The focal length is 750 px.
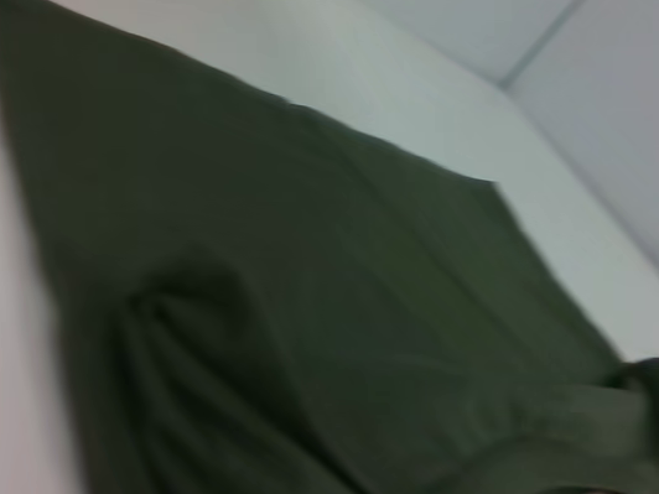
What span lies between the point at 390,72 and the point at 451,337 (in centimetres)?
44.8

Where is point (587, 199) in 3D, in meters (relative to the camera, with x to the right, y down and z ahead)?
(0.333, -0.061, 0.982)

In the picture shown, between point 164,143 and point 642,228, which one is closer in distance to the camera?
point 164,143

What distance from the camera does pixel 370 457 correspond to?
330 mm

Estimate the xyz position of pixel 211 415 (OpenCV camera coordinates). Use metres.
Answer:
(-0.045, 0.064, 0.288)

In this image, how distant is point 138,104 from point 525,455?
0.290 meters

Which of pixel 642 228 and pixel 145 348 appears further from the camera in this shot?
pixel 642 228

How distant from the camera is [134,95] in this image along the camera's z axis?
43.2 cm

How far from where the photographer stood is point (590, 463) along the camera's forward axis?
44.7cm

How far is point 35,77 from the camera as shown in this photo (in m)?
0.384

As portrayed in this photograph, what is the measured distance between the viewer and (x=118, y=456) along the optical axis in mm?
251

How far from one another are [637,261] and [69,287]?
77.0 cm

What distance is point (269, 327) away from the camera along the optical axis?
0.354m

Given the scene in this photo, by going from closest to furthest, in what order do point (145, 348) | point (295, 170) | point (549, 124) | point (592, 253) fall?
point (145, 348), point (295, 170), point (592, 253), point (549, 124)

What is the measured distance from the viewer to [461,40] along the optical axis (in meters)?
1.086

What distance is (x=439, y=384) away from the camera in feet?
1.352

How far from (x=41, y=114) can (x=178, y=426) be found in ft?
0.583
